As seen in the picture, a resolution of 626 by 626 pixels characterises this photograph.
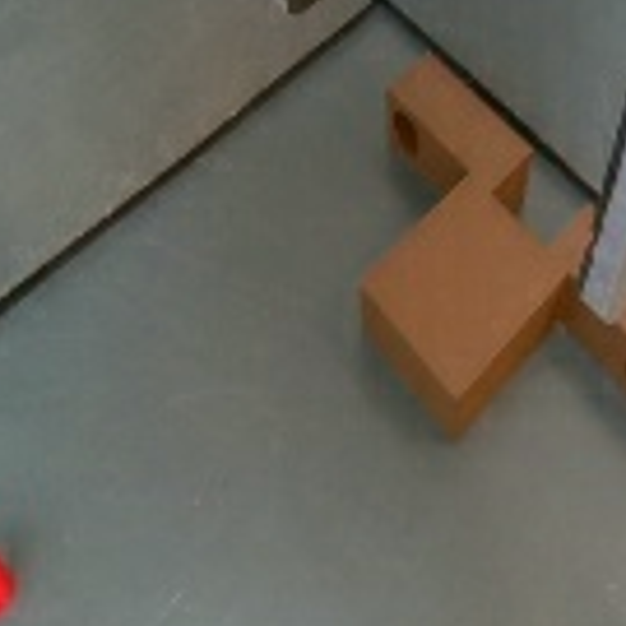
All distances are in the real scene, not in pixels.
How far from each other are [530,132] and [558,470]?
149mm

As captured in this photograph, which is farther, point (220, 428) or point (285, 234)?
point (285, 234)

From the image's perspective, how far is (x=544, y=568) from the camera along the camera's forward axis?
0.28 m

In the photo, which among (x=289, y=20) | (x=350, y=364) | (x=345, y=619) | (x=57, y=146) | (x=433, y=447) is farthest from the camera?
(x=289, y=20)

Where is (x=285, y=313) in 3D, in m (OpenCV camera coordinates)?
(-0.012, 0.000, 0.349)

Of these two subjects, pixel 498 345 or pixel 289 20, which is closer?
pixel 498 345

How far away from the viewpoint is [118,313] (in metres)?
0.36

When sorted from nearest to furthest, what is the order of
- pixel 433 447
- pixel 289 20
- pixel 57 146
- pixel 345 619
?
pixel 345 619, pixel 433 447, pixel 57 146, pixel 289 20

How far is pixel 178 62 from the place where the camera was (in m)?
0.38

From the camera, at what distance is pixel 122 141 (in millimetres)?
375

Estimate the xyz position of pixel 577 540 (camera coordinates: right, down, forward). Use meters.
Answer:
(0.107, 0.069, 0.288)

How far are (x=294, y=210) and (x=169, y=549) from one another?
138 mm

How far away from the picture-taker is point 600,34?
0.35m

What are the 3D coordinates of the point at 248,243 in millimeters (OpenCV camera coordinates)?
(-32, -26, 368)

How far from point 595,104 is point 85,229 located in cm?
25.9

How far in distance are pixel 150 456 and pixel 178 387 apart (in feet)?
0.09

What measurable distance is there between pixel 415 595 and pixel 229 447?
0.09 meters

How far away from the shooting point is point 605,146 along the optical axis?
348mm

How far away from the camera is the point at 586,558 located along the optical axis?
0.28 meters

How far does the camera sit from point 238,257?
365mm

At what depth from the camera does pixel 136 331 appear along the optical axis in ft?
1.16

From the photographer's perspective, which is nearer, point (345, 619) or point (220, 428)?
point (345, 619)

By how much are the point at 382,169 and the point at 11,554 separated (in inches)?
8.44
